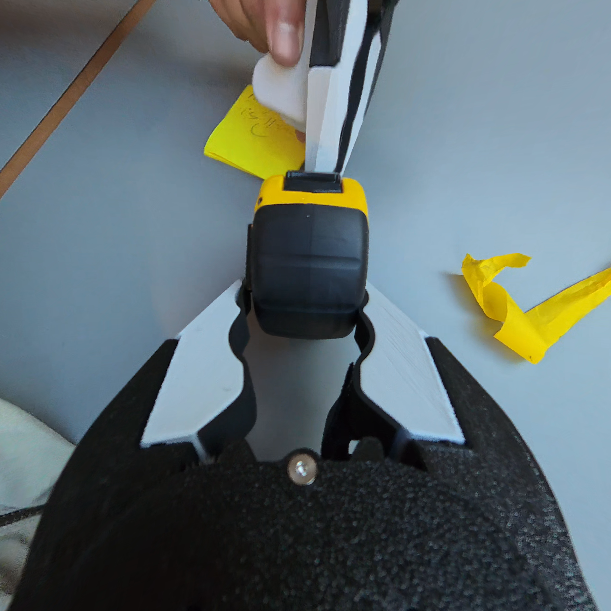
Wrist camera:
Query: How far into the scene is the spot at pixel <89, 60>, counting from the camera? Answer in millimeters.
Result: approximately 235 mm
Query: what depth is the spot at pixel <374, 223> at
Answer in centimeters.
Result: approximately 18.7 cm
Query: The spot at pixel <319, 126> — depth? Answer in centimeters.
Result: approximately 13.6 cm
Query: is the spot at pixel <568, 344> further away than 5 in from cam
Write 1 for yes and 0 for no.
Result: 1
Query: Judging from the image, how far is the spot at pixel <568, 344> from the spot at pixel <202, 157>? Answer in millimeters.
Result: approximately 294 mm
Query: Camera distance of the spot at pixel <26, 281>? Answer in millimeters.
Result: approximately 186 mm
